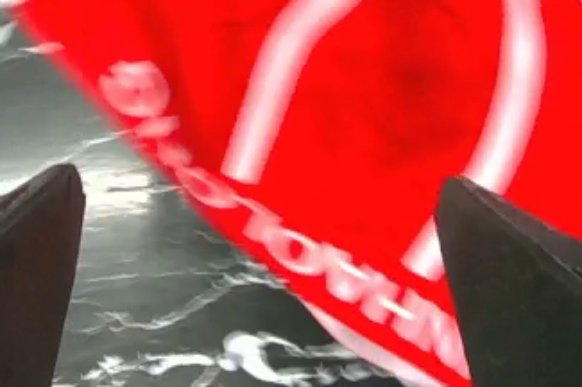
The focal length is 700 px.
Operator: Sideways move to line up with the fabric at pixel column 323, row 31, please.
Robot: 0.028 m right or so.
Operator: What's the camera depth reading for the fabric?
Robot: 0.292 m.
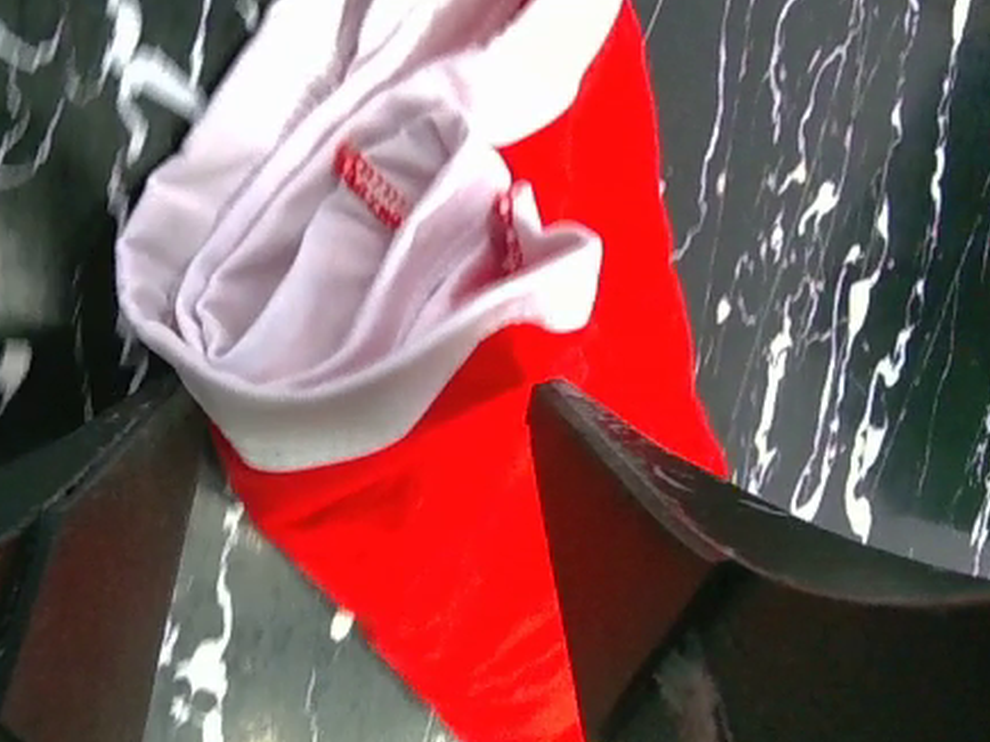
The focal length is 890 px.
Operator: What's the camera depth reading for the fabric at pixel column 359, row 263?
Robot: 0.145 m.
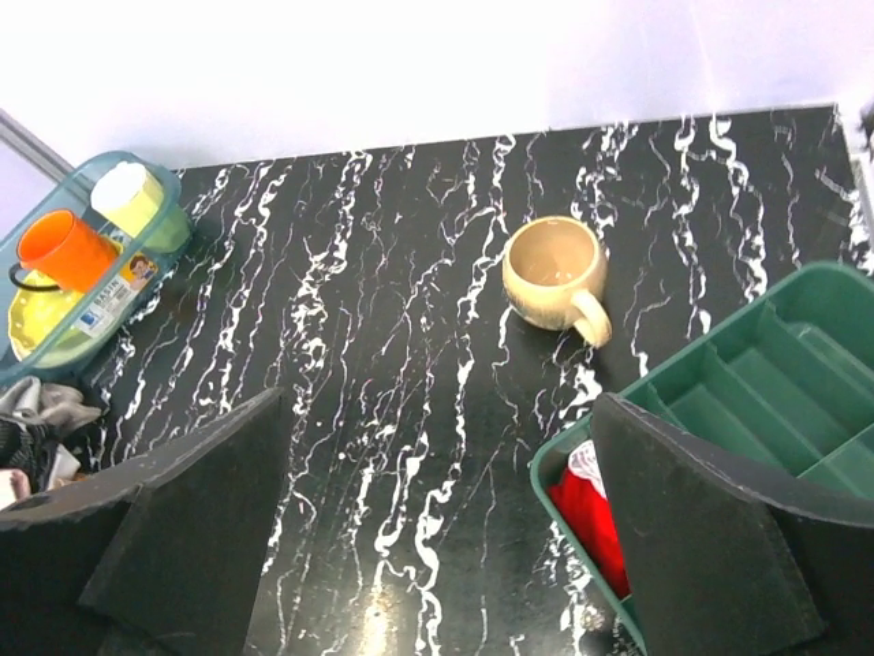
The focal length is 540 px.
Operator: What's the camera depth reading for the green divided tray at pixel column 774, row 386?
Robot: 0.454 m.
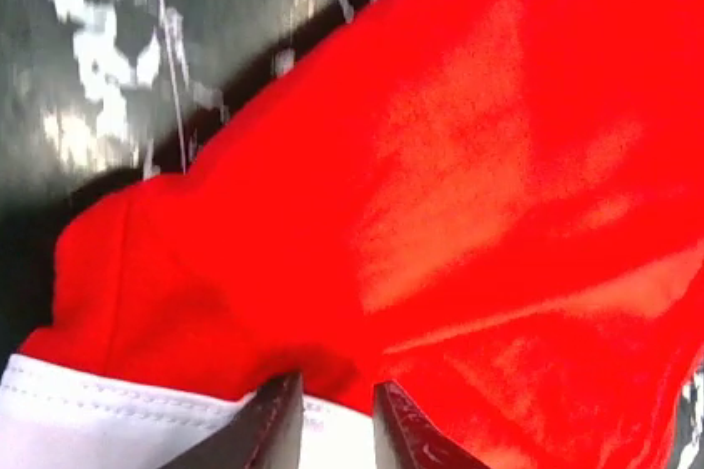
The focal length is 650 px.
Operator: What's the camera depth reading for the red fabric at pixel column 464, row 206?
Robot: 0.157 m.
